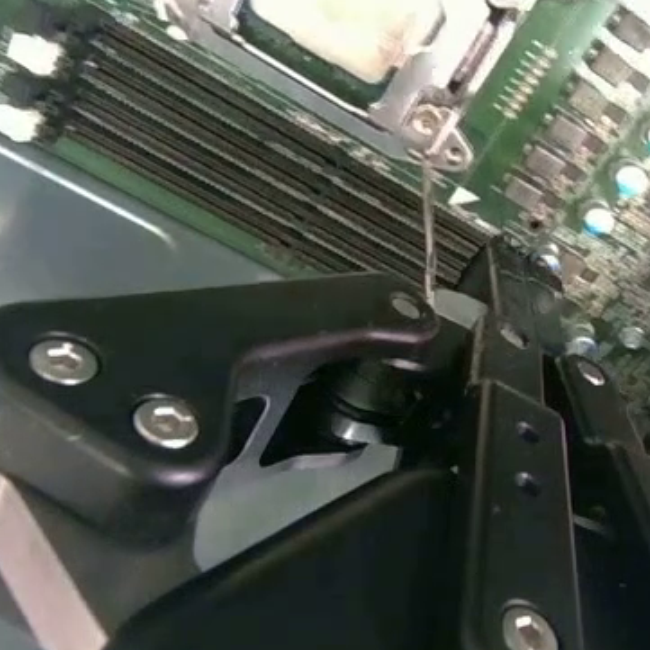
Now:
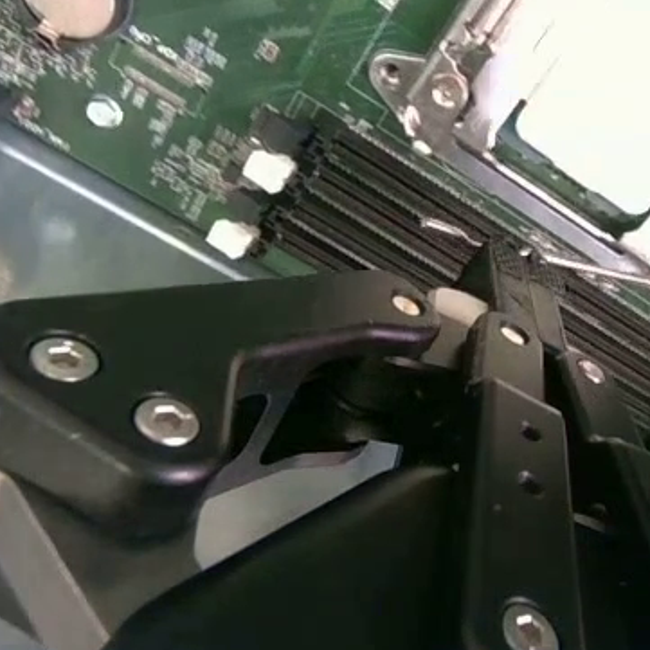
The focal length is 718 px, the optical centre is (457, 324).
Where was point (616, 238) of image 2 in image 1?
[366, 111]
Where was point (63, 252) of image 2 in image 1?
out of view
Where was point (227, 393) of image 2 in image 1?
on the gripper
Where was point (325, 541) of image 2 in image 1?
on the gripper
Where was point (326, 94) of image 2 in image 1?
out of view
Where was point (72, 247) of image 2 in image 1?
out of view
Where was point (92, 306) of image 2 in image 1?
on the gripper
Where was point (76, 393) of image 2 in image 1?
on the gripper
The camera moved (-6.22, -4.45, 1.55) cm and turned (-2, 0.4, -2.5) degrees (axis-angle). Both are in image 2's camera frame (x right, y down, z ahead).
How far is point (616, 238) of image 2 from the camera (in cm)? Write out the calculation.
Same point in image 1: (366, 111)
Lens distortion: small
Corrected for the turn = (366, 111) rotated by (2, -0.4, 2.5) degrees = (370, 79)
Parallax in x = 370 - 616 = -246 px
Pixels from centre = 370 - 457 = -87 px
Depth = (focal length * move right - pixels from centre * move ahead) / parallax = (718 * (-6.22) - (-87) * 1.55) / (-246) = (-4465.96 - (-134.85)) / (-246) = -4331.11 / (-246) = 17.6 cm
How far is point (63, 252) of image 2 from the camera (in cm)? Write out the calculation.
Same point in image 1: out of view, so can't triangulate
Estimated depth ~ 15.9 cm
